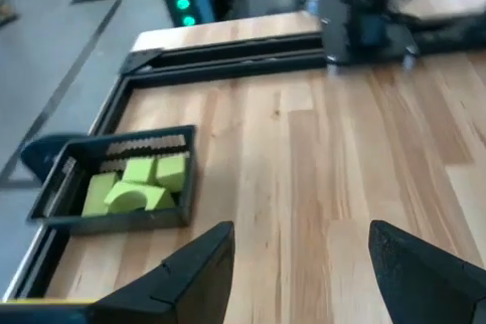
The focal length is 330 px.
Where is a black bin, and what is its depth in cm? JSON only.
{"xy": [118, 188], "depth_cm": 34.2}
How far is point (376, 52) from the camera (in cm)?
44.7
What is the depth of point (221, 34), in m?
0.577
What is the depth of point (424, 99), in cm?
41.2
